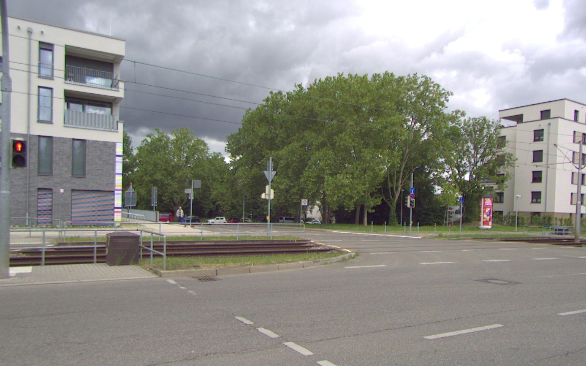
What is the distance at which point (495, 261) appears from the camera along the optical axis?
1351 centimetres

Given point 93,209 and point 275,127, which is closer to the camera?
point 93,209

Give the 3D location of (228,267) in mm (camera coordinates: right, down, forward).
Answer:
(-1583, 1974, 9952)

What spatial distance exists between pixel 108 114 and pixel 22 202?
26.6 feet

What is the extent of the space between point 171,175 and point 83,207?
50.9 meters

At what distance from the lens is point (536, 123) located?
6265cm

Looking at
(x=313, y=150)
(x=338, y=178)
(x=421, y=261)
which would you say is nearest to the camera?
(x=421, y=261)

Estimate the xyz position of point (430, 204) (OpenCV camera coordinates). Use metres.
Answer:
(19.92, 3.12, 61.43)

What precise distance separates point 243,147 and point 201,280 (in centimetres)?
5271

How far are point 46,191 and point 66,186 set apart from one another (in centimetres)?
126

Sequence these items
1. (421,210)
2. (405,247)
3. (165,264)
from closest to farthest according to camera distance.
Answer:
(165,264), (405,247), (421,210)

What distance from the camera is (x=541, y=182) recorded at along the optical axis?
6150cm

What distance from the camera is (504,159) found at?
61.5 metres

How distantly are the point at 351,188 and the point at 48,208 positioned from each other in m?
27.0

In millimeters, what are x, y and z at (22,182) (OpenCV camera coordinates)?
(-17758, -48, 26412)

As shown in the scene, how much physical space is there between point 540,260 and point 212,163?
6744cm

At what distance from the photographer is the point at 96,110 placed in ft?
95.8

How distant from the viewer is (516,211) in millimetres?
59250

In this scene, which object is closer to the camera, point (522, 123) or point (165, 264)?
point (165, 264)

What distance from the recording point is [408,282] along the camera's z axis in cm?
899

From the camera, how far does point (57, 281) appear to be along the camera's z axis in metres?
7.81

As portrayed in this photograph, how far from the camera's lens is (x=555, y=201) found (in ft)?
200

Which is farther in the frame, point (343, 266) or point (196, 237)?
point (196, 237)
